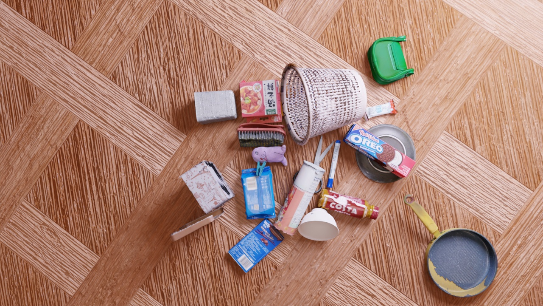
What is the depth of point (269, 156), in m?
1.156
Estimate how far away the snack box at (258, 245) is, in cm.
118.5
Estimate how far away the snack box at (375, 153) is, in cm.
112.8
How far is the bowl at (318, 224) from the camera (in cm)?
114.9
